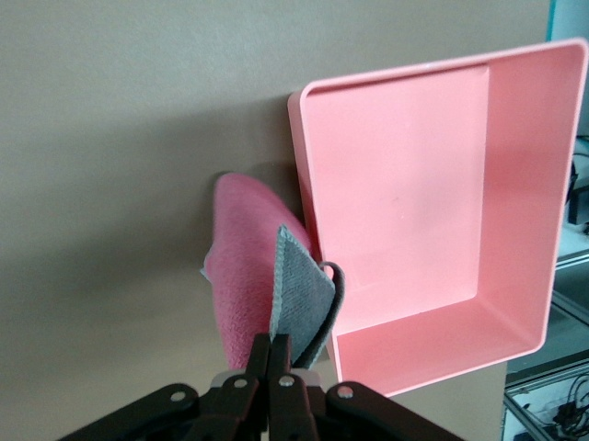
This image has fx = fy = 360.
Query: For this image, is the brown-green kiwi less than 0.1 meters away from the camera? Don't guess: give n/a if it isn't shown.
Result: n/a
Query: Any bin in view?
Result: Yes
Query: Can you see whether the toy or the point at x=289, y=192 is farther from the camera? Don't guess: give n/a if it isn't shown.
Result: n/a
Query: The point at x=107, y=182 vs the point at x=431, y=400, which is nearer the lens?
Result: The point at x=107, y=182
Query: Tell me the distance between the camera and the point at x=60, y=51.
Result: 0.29 meters
Query: Give a pixel on the magenta-red cloth, and its distance along the optical axis in m. Don't guess: give n/a if it isn't shown.
Result: x=241, y=277, 0.20 meters
